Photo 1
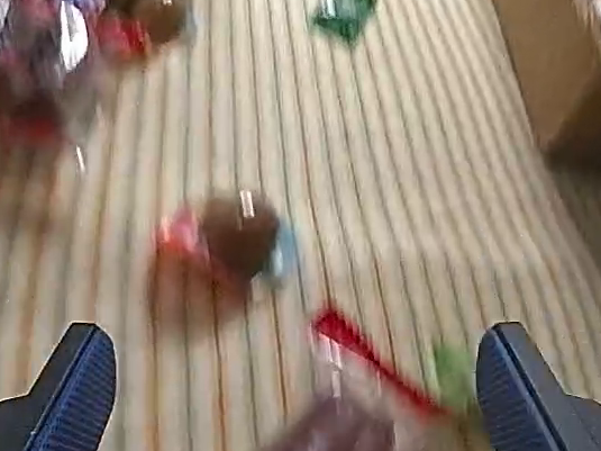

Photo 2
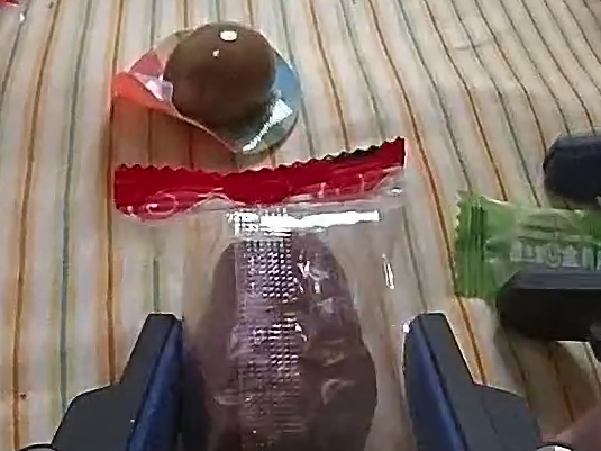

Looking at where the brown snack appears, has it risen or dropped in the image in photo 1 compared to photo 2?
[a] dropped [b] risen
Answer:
a
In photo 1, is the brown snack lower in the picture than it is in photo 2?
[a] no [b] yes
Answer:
b
